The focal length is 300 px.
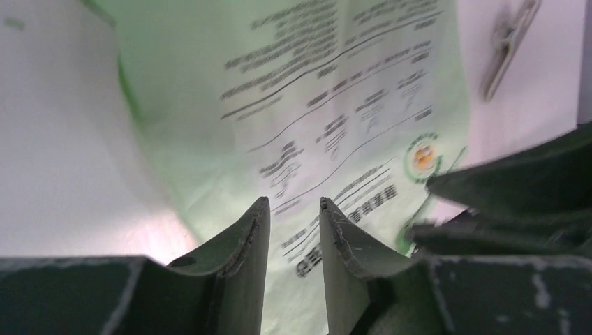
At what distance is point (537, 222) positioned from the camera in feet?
0.434

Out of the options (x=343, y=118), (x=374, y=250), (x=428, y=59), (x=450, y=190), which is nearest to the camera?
(x=374, y=250)

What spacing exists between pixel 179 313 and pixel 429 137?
11.61 inches

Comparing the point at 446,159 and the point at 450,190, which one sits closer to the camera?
the point at 450,190

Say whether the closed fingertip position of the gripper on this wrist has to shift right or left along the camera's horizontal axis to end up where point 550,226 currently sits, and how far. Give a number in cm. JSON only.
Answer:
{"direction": "right", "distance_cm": 11.0}

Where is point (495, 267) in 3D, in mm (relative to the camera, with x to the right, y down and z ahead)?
(22, 11, 33)

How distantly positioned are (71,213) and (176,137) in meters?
0.065

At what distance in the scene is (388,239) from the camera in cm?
28.0

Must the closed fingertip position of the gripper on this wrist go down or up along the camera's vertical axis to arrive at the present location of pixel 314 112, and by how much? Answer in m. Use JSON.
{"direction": "up", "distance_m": 0.059}

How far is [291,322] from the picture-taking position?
0.779 feet

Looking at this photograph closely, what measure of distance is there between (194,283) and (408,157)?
26.7cm

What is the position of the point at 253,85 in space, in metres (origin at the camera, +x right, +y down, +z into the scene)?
(-0.028, -0.053, 0.192)

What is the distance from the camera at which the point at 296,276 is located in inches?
9.17

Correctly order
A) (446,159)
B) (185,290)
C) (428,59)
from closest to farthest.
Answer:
1. (185,290)
2. (428,59)
3. (446,159)

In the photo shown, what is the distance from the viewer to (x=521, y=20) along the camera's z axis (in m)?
0.343

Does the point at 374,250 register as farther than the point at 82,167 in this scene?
No

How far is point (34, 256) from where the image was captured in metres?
0.151

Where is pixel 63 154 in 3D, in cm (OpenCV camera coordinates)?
(-11.6, -0.7, 14.6)

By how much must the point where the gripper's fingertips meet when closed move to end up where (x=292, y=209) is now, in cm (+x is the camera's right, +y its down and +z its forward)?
(-0.2, 1.2, 7.3)

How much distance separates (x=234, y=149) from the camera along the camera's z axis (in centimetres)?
19.2

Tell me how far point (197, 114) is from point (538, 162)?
0.191m

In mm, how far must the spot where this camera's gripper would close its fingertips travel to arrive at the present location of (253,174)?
61

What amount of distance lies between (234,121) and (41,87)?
0.095m

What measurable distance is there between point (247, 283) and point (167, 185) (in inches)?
4.49

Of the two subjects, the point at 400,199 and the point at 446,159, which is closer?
the point at 400,199

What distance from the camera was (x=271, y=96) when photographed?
0.200 metres

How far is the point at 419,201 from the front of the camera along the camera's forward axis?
0.300 meters
